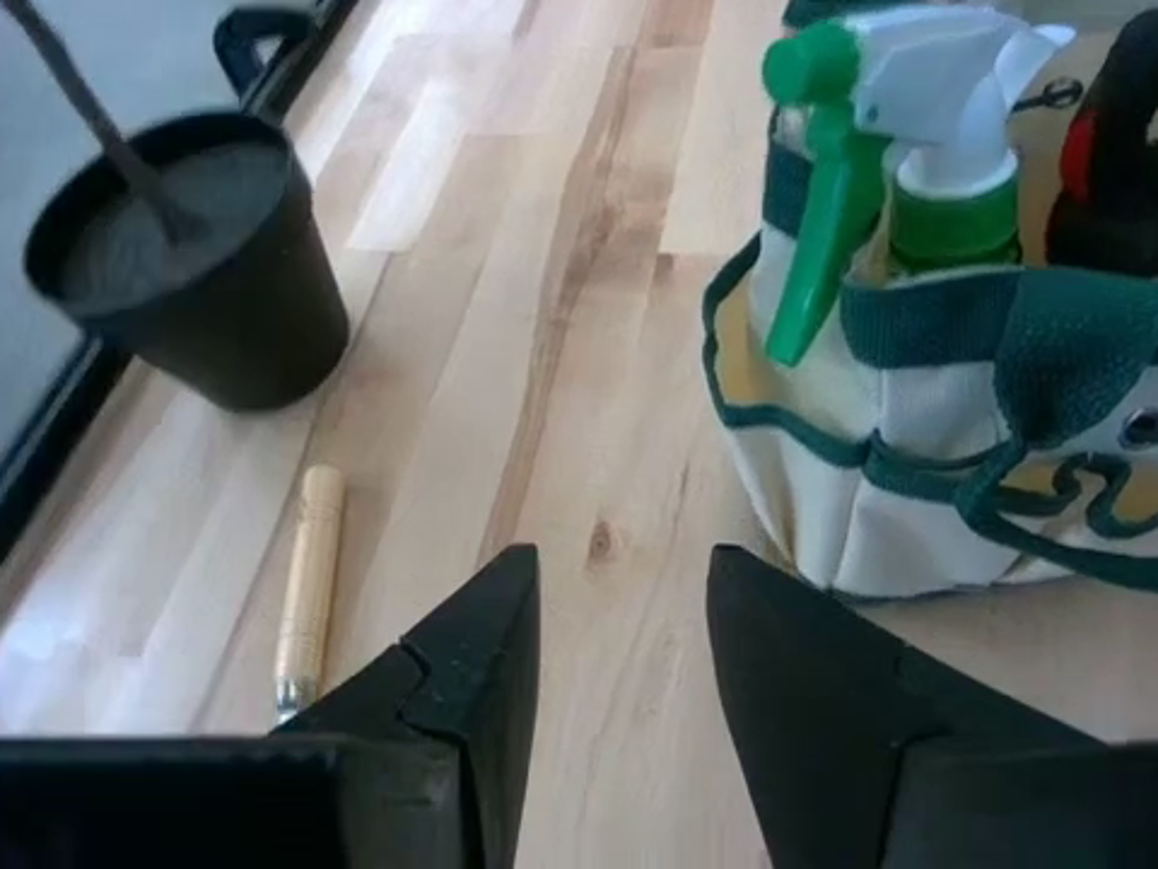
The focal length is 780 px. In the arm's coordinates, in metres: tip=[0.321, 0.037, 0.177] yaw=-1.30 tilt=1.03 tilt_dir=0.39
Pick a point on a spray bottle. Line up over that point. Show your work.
Spray bottle: pixel (910, 76)
Going straight down, the gripper lands at: (688, 838)
Gap right in the image ≈ 0.064 m
Gap up in the image ≈ 0.102 m
Image right, in the arm's axes = (cos(yaw), sin(yaw)) = (cos(-1.30), sin(-1.30)) = (0.267, -0.964)
Image up, in the arm's axes = (-sin(yaw), cos(yaw)) = (0.964, 0.267)
Move = gap right × image right + gap up × image up = 0.064 × (0.267, -0.964) + 0.102 × (0.964, 0.267) = (0.115, -0.034) m
Target = tip + move = (0.321, 0.037) + (0.115, -0.034) = (0.436, 0.003) m
Length of the move = √(0.115² + (-0.034)²) = 0.120 m
Lined up before moving (within 0.02 m)? 0.120 ≥ 0.02, so no
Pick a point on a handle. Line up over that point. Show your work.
Handle: pixel (314, 556)
Going straight down, the gripper lands at: (688, 838)
Gap right in the image ≈ -0.138 m
Gap up in the image ≈ 0.105 m
Image right, in the arm's axes = (cos(yaw), sin(yaw)) = (cos(-1.30), sin(-1.30)) = (0.267, -0.964)
Image up, in the arm's axes = (-sin(yaw), cos(yaw)) = (0.964, 0.267)
Move = gap right × image right + gap up × image up = -0.138 × (0.267, -0.964) + 0.105 × (0.964, 0.267) = (0.064, 0.161) m
Target = tip + move = (0.321, 0.037) + (0.064, 0.161) = (0.385, 0.198) m
Length of the move = √(0.064² + 0.161²) = 0.173 m
Lined up before moving (within 0.02 m)? 0.173 ≥ 0.02, so no
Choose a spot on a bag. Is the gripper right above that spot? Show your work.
Bag: pixel (1038, 423)
Going straight down, the gripper lands at: (688, 838)
Gap right in the image ≈ 0.087 m
Gap up in the image ≈ 0.054 m
Image right, in the arm's axes = (cos(yaw), sin(yaw)) = (cos(-1.30), sin(-1.30)) = (0.267, -0.964)
Image up, in the arm's axes = (-sin(yaw), cos(yaw)) = (0.964, 0.267)
Move = gap right × image right + gap up × image up = 0.087 × (0.267, -0.964) + 0.054 × (0.964, 0.267) = (0.075, -0.069) m
Target = tip + move = (0.321, 0.037) + (0.075, -0.069) = (0.396, -0.032) m
Length of the move = √(0.075² + (-0.069)²) = 0.102 m
Lined up (within 0.02 m)? 0.102 ≥ 0.02, so no
